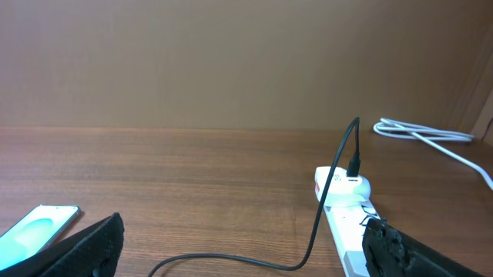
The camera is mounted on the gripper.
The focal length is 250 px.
Tell me whether the jaws would still fall short of the phone once pushed 0.08 m along their axis.
yes
need to line the fingers up with the phone, which way, left or right?
left
Up or down, and how much, to bring the fingers in line with the phone in the wrist camera picture, in m? Round it.
down 0.17 m
